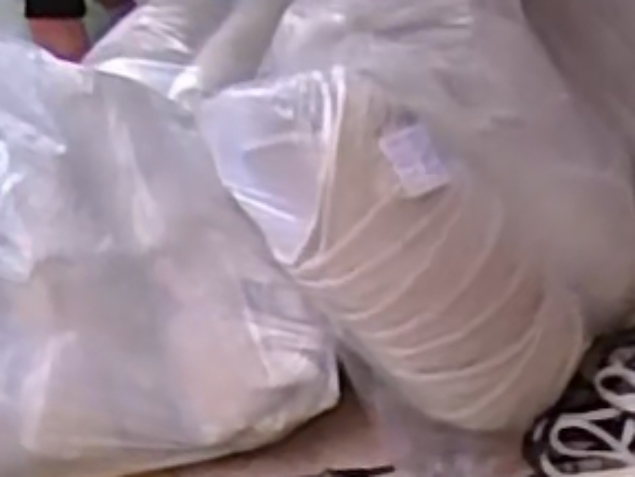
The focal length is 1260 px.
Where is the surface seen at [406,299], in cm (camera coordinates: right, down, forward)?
(6.9, 4.7, 98.4)

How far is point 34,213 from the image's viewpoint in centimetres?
105.9

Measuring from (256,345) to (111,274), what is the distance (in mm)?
135

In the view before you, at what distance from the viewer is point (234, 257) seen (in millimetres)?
1069

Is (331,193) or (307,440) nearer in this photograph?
(331,193)

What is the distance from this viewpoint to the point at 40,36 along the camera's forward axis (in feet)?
5.479

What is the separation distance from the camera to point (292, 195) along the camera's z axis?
40.16 inches

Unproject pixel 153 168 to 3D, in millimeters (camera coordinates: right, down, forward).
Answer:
(-142, -60, 1090)

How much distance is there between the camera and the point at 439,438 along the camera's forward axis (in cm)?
100.9

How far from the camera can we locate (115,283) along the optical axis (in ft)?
3.420

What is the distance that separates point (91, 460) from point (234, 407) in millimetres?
125

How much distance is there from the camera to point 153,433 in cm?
103.1

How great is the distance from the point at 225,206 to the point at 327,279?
0.488 ft

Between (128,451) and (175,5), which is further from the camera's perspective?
(175,5)

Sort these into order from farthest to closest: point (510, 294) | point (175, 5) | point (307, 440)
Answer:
point (175, 5) > point (307, 440) > point (510, 294)

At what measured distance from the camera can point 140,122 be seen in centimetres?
111.3

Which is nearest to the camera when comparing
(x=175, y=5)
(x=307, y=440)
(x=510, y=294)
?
(x=510, y=294)

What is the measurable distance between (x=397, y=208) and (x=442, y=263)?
0.057 m

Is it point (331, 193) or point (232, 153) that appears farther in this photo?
point (232, 153)

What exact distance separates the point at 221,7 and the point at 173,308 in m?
0.527

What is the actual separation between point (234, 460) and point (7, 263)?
0.823ft

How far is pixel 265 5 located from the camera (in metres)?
1.440

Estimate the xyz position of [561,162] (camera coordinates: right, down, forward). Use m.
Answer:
(0.201, -0.062, 1.047)
